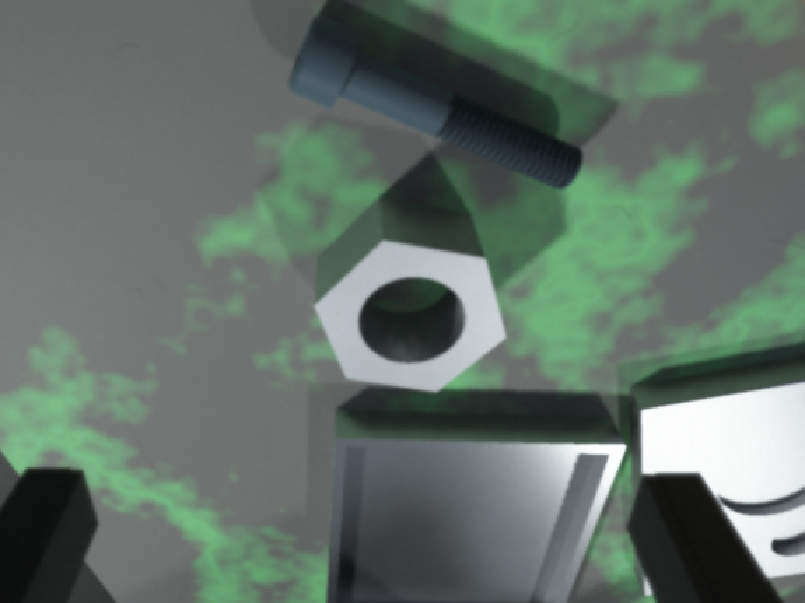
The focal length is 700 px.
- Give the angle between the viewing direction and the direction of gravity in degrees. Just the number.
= 35
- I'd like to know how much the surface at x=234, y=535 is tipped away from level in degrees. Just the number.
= 0
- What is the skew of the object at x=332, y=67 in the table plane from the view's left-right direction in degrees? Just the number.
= 26
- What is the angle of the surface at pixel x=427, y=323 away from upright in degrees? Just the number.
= 0
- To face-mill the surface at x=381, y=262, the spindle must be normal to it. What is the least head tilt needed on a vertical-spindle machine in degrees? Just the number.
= 0
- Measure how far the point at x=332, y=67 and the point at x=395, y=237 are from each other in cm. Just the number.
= 4
